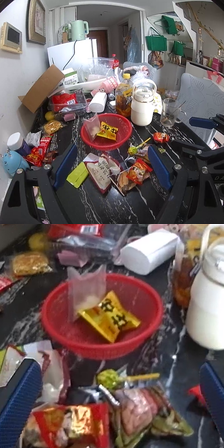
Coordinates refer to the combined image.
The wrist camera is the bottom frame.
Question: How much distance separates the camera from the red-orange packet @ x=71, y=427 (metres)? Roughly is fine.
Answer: 0.25 m or so.

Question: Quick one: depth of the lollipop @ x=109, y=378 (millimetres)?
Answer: About 291 mm.

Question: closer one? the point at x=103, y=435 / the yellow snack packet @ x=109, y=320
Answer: the point at x=103, y=435

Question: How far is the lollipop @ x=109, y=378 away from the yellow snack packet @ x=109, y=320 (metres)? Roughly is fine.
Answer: Just about 0.12 m.

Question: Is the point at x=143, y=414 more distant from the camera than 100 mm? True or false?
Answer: True.

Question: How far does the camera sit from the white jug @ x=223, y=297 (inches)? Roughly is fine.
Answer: About 12 in from the camera.

